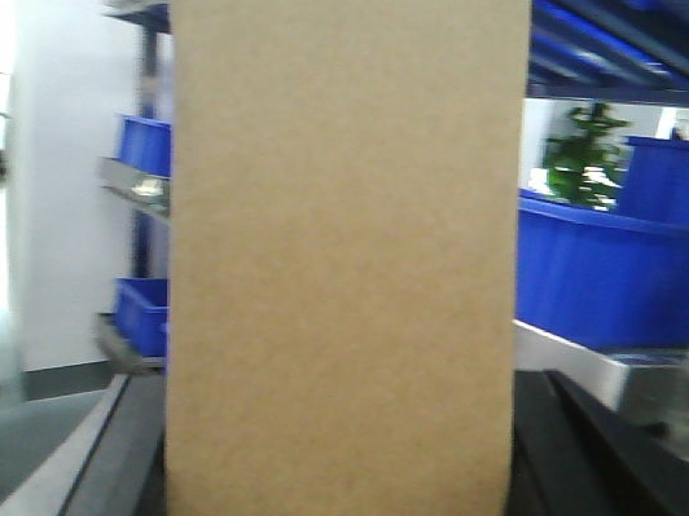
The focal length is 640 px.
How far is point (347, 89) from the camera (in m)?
0.082
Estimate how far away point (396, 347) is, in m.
0.085
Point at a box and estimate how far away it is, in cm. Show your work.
Location: (349, 274)
Opposite edges: (172, 259), (515, 263)
Size in the image = sqrt((515 - 172)**2 + (263 - 259)**2) = 343 px
Physical size ~ 4.6 cm
Distance = focal length * physical size / size in the image = 640 * 4.6 / 343 = 8.6 cm
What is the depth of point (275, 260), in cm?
8.4
